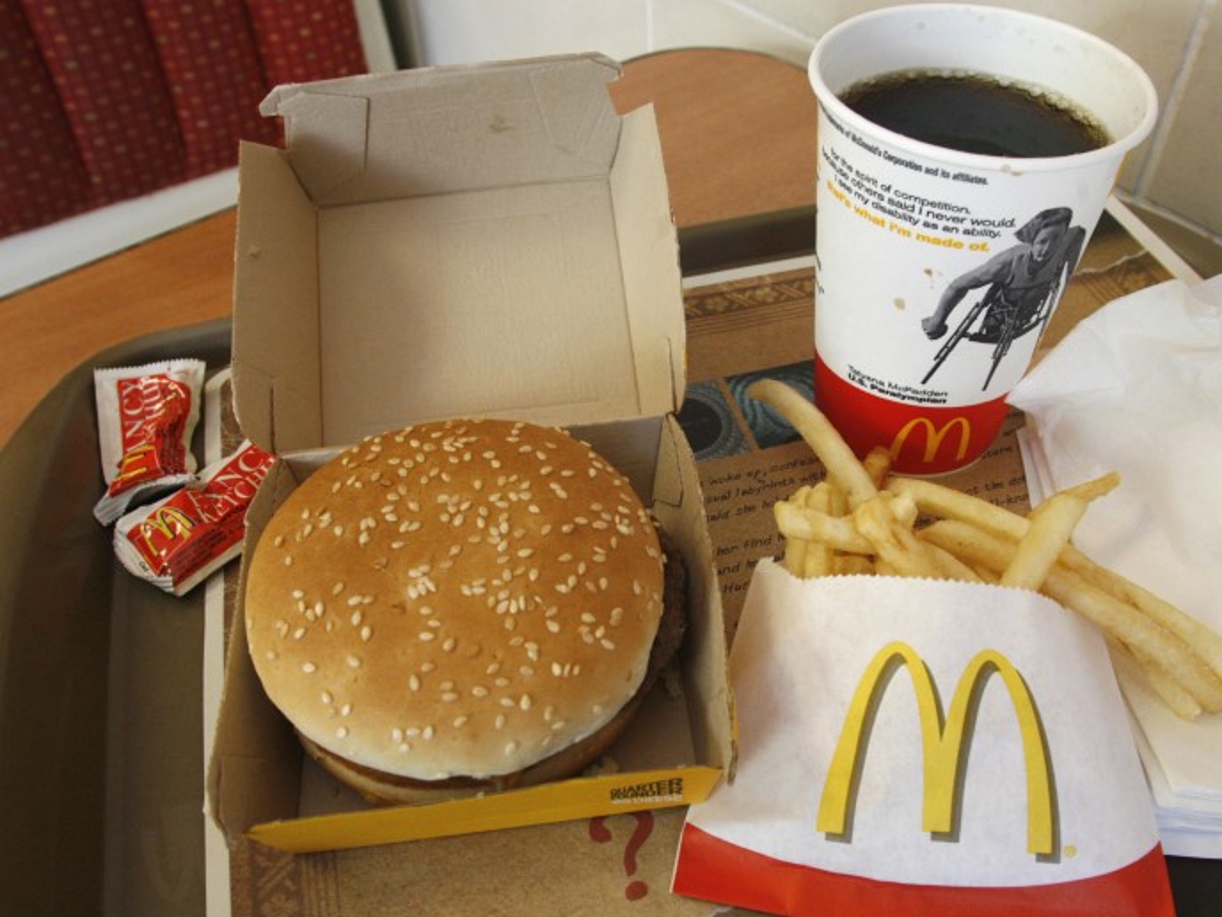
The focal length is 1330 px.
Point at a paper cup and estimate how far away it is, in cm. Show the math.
Location: (951, 226)
Opposite edges: (894, 468), (1011, 13)
Size in the image = √((1011 - 894)² + (468 - 13)²) = 470 px
Actual size ≈ 11.3 cm
Depth = focal length · actual size / size in the image = 1330 · 11.3 / 470 = 32.0 cm
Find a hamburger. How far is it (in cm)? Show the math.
Location: (460, 608)
Opposite edges: (247, 644), (681, 573)
Size in the image = √((681 - 247)² + (644 - 573)²) = 440 px
Actual size ≈ 9.7 cm
Depth = focal length · actual size / size in the image = 1330 · 9.7 / 440 = 29.3 cm
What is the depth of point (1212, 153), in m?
0.410
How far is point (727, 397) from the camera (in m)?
0.389
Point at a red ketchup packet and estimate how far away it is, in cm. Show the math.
Location: (146, 430)
Opposite edges: (112, 521), (166, 361)
Size in the image = √((166 - 112)² + (521 - 361)²) = 169 px
Actual size ≈ 4.6 cm
Depth = focal length · actual size / size in the image = 1330 · 4.6 / 169 = 36.2 cm
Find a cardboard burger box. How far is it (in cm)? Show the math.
Location: (464, 327)
Opposite edges: (459, 71), (475, 829)
Size in the image = √((475 - 459)² + (829 - 71)²) = 758 px
Actual size ≈ 20.7 cm
Depth = focal length · actual size / size in the image = 1330 · 20.7 / 758 = 36.3 cm
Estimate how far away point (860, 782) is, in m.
0.285
